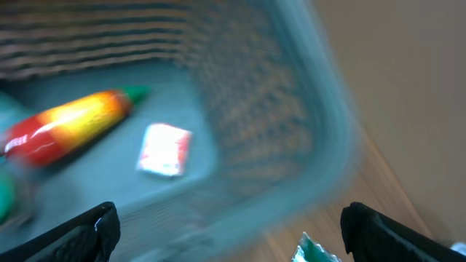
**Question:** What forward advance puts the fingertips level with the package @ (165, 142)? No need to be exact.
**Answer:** I'd say 0.26 meters.

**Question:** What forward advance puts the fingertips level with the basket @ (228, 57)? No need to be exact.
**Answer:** I'd say 0.24 meters.

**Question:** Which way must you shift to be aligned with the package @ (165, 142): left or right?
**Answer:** Should be left.

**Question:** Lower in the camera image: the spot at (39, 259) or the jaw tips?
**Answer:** The spot at (39, 259) is lower in the camera image.

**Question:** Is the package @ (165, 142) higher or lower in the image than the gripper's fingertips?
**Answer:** In the image, the package @ (165, 142) appears higher than the gripper's fingertips.

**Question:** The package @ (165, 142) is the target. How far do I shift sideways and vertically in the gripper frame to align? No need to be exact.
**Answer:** Move the gripper 0.11 meters left and 0.11 meters down.

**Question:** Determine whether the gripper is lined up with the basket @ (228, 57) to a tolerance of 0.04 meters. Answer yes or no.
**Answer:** Yes.

